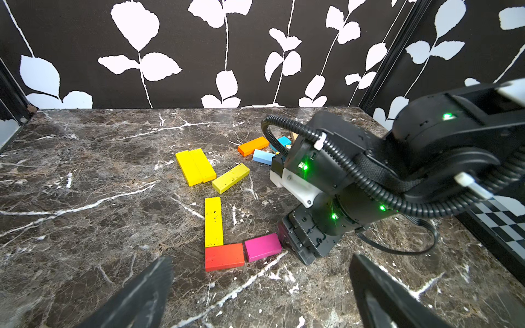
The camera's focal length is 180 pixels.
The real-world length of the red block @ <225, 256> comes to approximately 59 millimetres.
